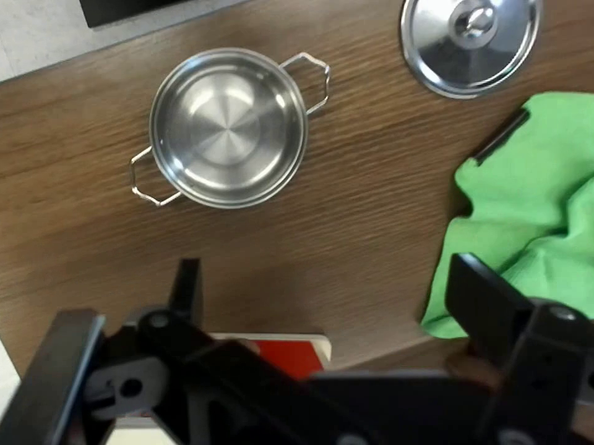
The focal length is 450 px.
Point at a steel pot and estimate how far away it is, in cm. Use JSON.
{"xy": [228, 128], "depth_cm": 30.5}
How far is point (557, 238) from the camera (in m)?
0.325
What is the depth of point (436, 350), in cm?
36.6
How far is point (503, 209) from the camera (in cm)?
31.5
